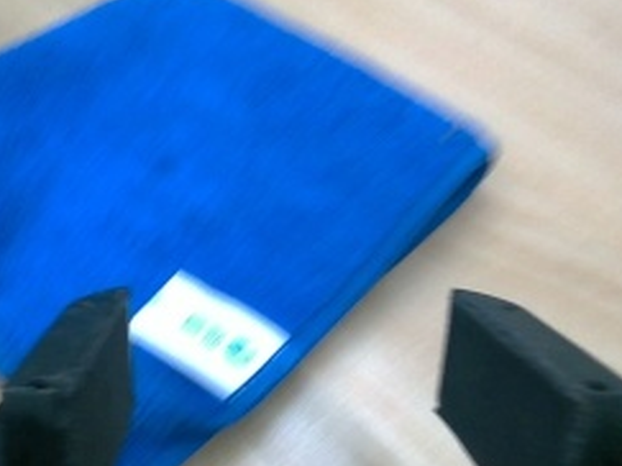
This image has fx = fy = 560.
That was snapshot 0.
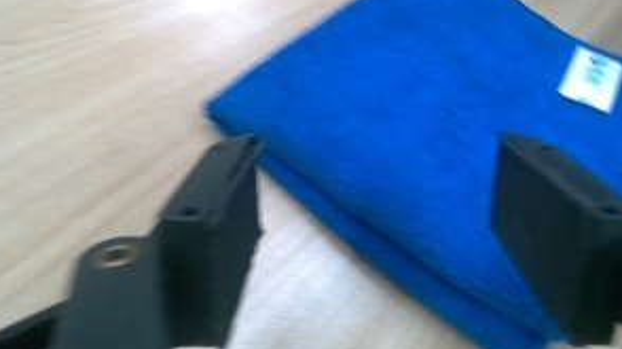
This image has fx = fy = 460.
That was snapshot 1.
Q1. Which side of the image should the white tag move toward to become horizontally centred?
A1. left

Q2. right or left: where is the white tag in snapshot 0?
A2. left

